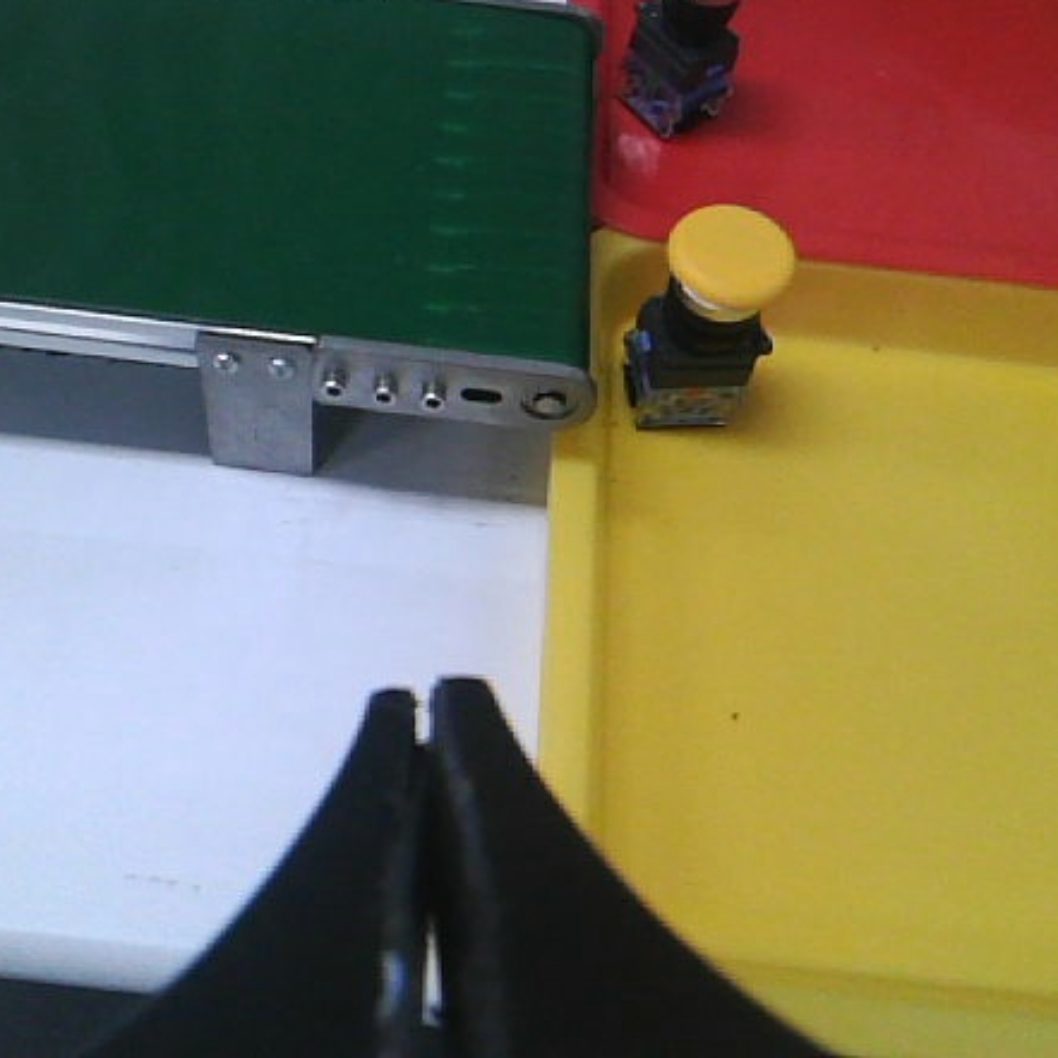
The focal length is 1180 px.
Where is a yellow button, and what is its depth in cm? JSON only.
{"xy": [730, 255], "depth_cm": 34.5}
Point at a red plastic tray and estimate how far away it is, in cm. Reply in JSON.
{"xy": [948, 111], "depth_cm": 49.7}
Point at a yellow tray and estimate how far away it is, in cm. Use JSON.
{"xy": [869, 704], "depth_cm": 35.4}
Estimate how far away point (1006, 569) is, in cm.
38.2
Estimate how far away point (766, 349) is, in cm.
37.0
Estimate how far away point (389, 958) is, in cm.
7.0
